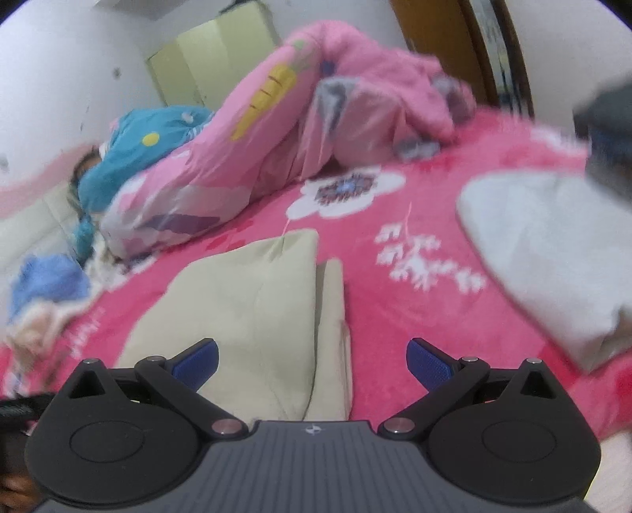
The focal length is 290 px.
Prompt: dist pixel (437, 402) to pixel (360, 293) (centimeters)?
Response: About 21.6 centimeters.

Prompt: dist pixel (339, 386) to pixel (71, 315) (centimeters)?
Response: About 66.8 centimeters.

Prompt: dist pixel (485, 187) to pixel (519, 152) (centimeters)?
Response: About 29.4 centimeters.

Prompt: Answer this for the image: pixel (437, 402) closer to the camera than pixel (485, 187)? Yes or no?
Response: Yes.

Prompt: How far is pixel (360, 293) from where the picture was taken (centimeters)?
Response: About 27.8 centimeters.

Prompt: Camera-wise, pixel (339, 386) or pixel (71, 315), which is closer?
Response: Pixel (339, 386).

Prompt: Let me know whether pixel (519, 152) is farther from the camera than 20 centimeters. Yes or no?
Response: Yes.

